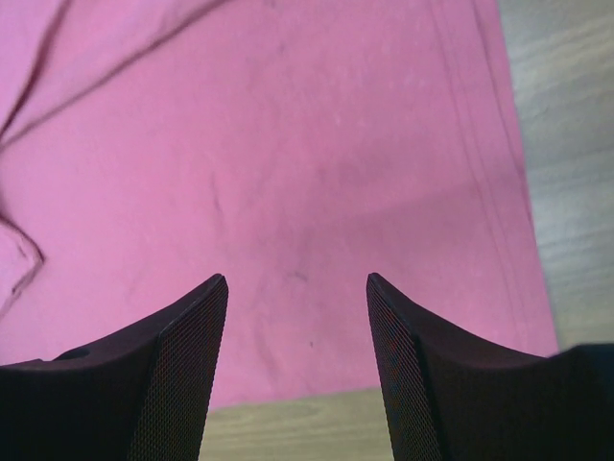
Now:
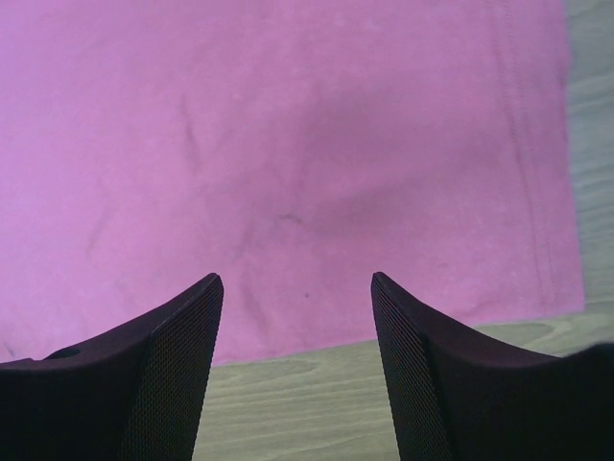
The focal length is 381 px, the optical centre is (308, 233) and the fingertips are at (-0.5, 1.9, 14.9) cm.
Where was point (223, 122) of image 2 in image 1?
[244, 194]
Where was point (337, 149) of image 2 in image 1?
[337, 218]
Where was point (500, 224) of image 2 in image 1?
[478, 287]
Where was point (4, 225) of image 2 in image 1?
[62, 272]
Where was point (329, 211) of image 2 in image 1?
[331, 271]
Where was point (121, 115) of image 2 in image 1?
[163, 187]
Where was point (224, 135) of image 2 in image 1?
[244, 205]
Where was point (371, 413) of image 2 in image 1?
[371, 460]
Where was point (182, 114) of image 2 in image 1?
[211, 188]
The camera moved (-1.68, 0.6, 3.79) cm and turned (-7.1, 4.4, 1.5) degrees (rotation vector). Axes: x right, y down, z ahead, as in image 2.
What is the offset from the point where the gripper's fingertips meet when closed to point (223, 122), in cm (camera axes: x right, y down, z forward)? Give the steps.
Same point in image 1: (244, 194)
Lens distortion: small
Corrected for the turn = (244, 194) rotated by (7.1, -4.4, -1.5) degrees = (210, 147)
Parallax in y = 147 - 122 = 25 px
Pixels from centre = 147 - 233 = -86 px
Depth = (focal length * move down - pixels from centre * move ahead) / parallax = (381 * 0.6 - (-86) * 3.79) / 25 = (228.6 - (-325.94)) / 25 = 554.54 / 25 = 22.2 cm
Right of the camera = (x - centre x) * depth / focal length = (223 - 308) * 22.2 / 381 = -5.0 cm
Down from the camera = (y - centre y) * depth / focal length = (122 - 233) * 22.2 / 381 = -6.5 cm
Offset = (right, down, depth) - fingertips = (-5.0, -6.5, 22.2) - (-0.5, 1.9, 14.9) = (-4.5, -8.4, 7.3) cm
Between the fingers? no
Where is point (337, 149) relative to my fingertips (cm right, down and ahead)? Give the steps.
Same point in image 1: (337, 218)
Lens distortion: small
Corrected for the turn = (337, 218) rotated by (7.1, -4.4, -1.5) degrees = (307, 170)
Parallax in x = 307 - 337 = -30 px
Pixels from centre = 307 - 308 = -1 px
Depth = (focal length * move right - pixels from centre * move ahead) / parallax = (381 * (-1.68) - (-1) * 3.79) / (-30) = (-640.08 - (-3.79)) / (-30) = -636.29 / (-30) = 21.2 cm
Right of the camera = (x - centre x) * depth / focal length = (337 - 308) * 21.2 / 381 = 1.6 cm
Down from the camera = (y - centre y) * depth / focal length = (149 - 233) * 21.2 / 381 = -4.7 cm
Offset = (right, down, depth) - fingertips = (1.6, -4.7, 21.2) - (-0.5, 1.9, 14.9) = (2.1, -6.6, 6.3) cm
Between the fingers? no
